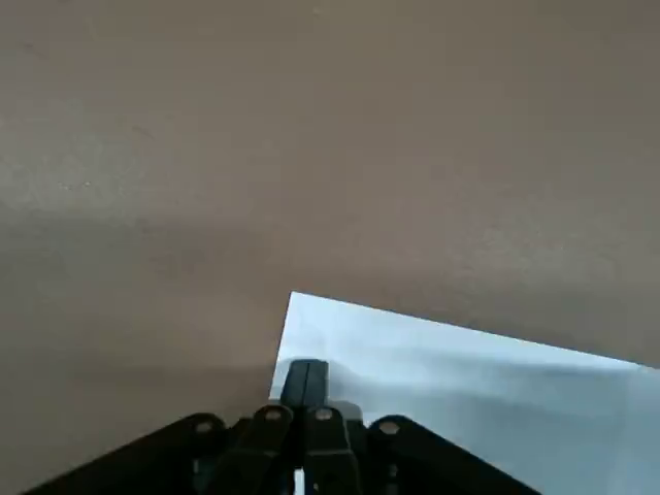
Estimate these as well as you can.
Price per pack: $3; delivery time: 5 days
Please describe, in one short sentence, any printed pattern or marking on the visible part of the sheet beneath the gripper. The visible part of the sheet is plain, with no printed pattern or marking.
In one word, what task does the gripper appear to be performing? Grasping
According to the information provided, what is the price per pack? $3 per pack
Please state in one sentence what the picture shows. A black gripper is positioned over the corner of a white sheet resting on a plain brownish surface.
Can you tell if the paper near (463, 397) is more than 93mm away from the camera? yes
